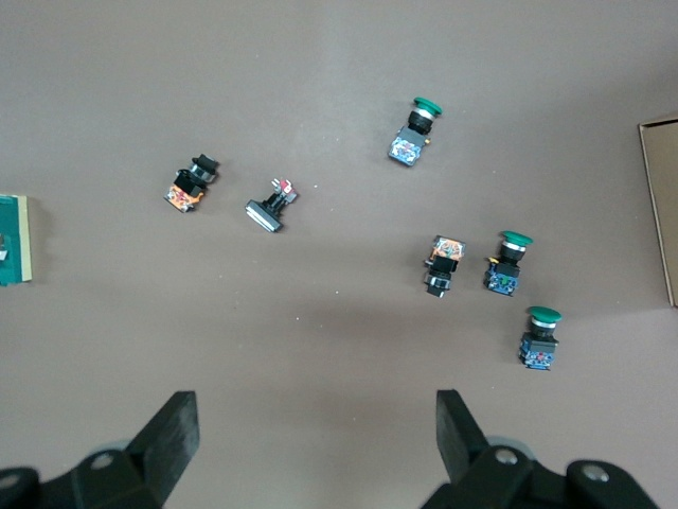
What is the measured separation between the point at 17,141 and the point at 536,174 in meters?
0.696

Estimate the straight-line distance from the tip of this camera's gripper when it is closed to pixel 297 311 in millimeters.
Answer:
413

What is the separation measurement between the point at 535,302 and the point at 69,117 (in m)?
0.675

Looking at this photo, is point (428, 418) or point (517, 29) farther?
point (428, 418)

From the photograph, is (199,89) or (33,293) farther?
(33,293)

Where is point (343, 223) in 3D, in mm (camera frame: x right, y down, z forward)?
(3, -44, 547)

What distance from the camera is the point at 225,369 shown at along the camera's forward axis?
1.955 feet

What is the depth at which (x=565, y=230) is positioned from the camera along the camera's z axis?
0.530m

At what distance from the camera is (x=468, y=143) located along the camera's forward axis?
0.520m

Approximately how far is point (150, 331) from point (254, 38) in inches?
16.77

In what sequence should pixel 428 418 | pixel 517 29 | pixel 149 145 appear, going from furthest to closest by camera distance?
pixel 428 418, pixel 149 145, pixel 517 29

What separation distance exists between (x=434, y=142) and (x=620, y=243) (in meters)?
0.275

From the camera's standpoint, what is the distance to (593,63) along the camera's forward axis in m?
0.494

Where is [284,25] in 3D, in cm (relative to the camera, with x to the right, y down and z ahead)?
(-7.2, -28.8, 50.9)

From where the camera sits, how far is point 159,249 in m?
0.570

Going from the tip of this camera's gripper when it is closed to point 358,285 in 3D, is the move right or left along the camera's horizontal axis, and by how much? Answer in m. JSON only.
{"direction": "right", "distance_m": 0.034}

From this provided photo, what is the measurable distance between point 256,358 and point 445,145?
391mm

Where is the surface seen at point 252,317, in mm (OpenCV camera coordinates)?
(-126, 87, 579)

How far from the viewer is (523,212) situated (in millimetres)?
530

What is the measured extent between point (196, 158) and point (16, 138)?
264 mm

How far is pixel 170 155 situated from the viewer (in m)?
0.546

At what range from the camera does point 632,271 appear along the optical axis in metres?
0.533

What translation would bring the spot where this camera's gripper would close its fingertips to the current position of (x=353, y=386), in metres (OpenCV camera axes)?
(0.027, 0.127, 0.424)

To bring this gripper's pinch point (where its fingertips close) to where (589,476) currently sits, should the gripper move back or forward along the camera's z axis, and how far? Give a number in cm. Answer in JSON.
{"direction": "back", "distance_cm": 6.9}

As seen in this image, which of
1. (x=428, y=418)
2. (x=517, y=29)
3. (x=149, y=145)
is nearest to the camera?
(x=517, y=29)

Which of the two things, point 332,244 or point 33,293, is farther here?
point 33,293

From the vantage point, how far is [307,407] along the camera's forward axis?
0.598 m
